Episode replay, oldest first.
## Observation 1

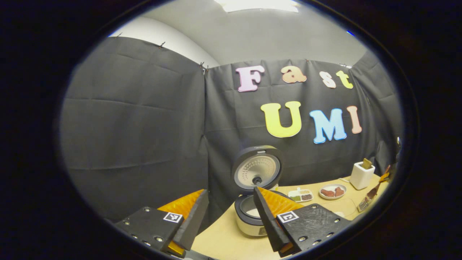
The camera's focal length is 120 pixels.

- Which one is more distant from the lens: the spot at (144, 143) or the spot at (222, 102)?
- The spot at (222, 102)
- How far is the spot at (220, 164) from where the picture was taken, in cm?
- 101.8 cm
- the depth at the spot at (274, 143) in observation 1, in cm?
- 89.4 cm
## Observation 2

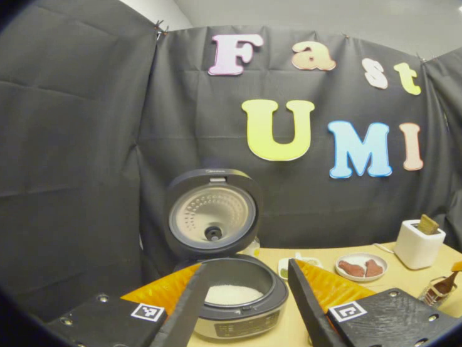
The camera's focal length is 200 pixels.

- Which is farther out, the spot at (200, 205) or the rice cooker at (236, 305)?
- The spot at (200, 205)
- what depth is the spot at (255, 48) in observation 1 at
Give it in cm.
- 207.0 cm
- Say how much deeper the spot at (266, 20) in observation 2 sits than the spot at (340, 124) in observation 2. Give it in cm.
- 114.9 cm
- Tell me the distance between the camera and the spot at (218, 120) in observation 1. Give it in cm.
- 107.6 cm
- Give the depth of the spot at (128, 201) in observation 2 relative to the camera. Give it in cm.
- 89.2 cm
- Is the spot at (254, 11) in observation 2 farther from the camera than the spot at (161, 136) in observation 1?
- Yes
